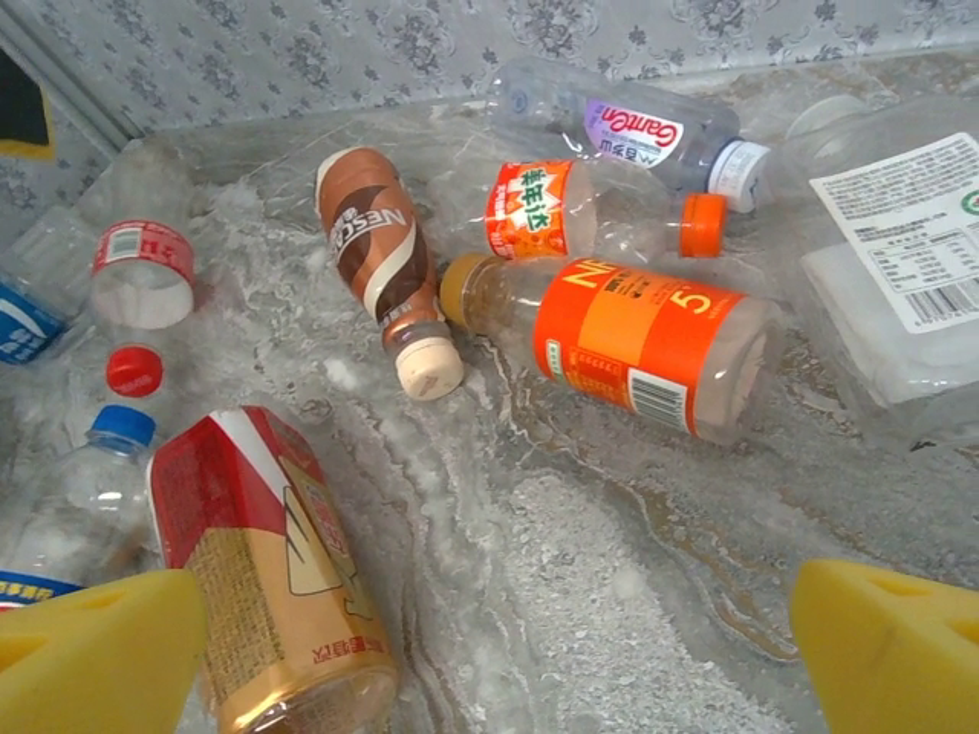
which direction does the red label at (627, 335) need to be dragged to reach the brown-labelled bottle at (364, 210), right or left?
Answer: Left
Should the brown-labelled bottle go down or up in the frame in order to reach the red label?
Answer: Down
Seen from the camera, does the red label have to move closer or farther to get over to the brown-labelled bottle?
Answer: Farther
